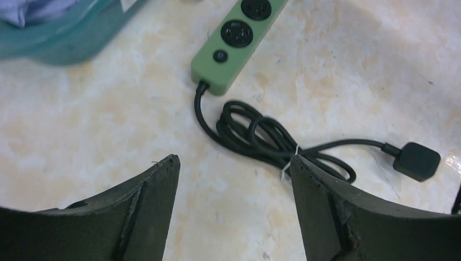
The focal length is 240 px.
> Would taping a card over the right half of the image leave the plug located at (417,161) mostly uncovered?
No.
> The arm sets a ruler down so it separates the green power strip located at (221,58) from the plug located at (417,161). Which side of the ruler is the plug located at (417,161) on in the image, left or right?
Right.
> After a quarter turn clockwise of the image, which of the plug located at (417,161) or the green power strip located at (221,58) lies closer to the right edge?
The green power strip.
